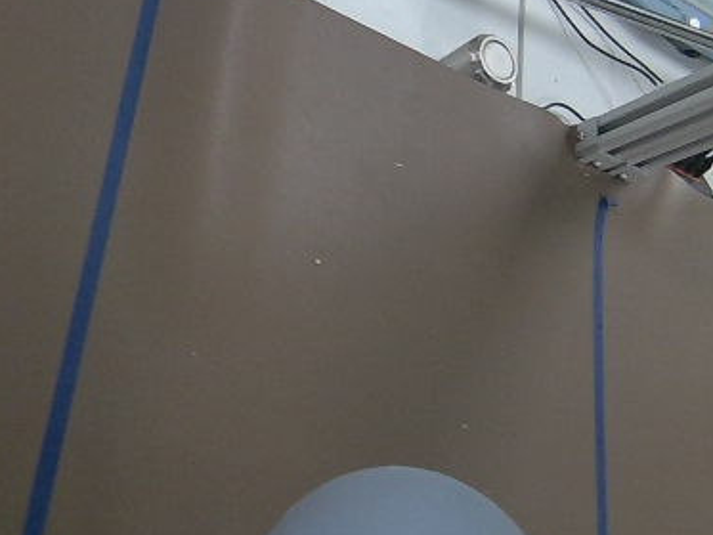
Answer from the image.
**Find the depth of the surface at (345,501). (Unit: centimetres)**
17.5 cm or so.

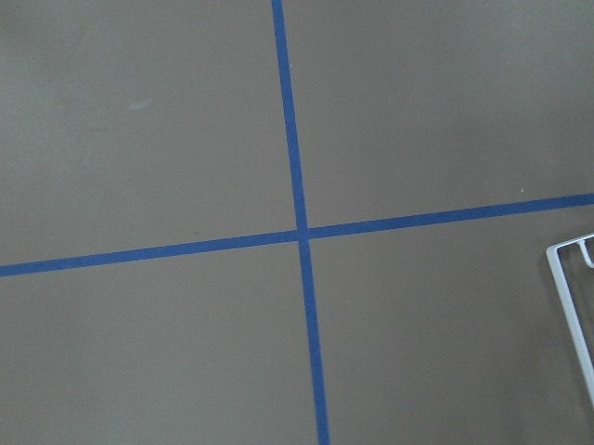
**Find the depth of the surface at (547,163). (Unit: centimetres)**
38.7 cm or so.

